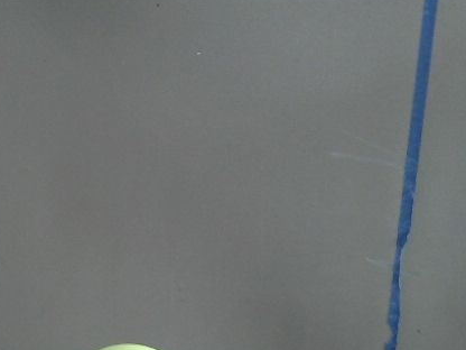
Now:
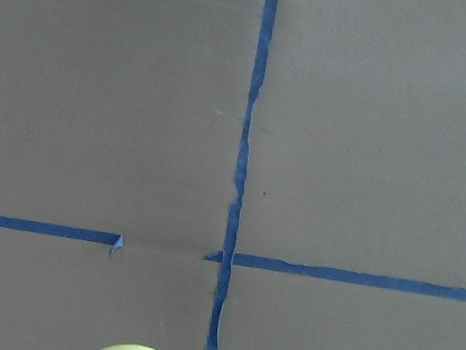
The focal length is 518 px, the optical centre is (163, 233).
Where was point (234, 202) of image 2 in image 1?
[389, 341]
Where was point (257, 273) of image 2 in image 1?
out of view
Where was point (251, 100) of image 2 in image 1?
[399, 246]
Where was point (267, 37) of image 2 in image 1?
[411, 186]
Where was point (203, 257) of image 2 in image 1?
out of view
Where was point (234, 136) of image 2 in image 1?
[385, 281]
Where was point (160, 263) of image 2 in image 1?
out of view
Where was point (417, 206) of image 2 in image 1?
out of view
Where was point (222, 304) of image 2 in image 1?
out of view
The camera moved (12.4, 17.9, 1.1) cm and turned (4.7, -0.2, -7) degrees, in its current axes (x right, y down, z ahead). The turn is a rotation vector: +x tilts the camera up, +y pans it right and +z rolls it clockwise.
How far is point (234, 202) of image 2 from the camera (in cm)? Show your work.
In image 1: (389, 341)
Lens distortion: small
Corrected for the turn = (389, 341) rotated by (-4.7, 0.2, 7) degrees = (379, 414)
Disparity in y = 414 - 202 = 212 px
Pixels from centre = 414 - 233 = 181 px
Depth = (focal length * move down - pixels from centre * move ahead) / disparity = (518 * 17.9 - 181 * 1.1) / 212 = (9272.2 - 199.1) / 212 = 9073.1 / 212 = 42.8 cm
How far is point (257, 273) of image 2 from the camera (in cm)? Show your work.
In image 1: out of view, so can't triangulate
Estimated depth ~ 42.8 cm
